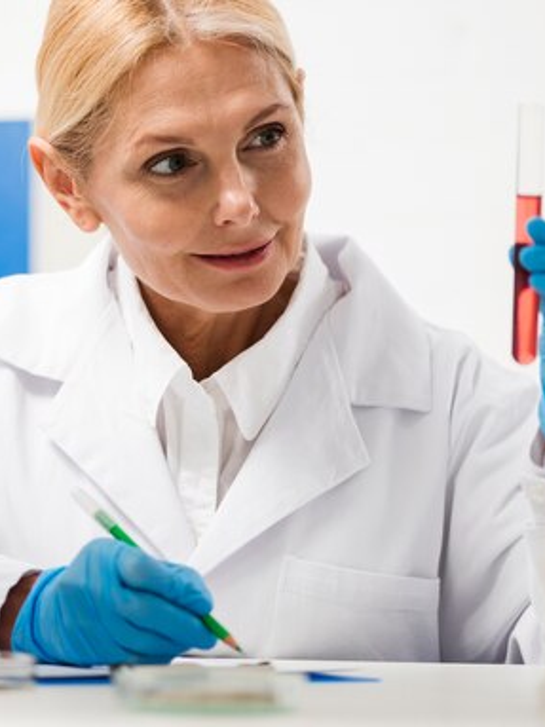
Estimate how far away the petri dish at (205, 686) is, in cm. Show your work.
Opposite edges: (112, 683), (298, 683)
Physical size ≈ 11.7 cm
Size in the image = 298 − 112 = 186 px
Focal length ≈ 1540 px
Distance from the camera = focal length × physical size / size in the image = 1540 × 11.7 / 186 = 96.9 cm
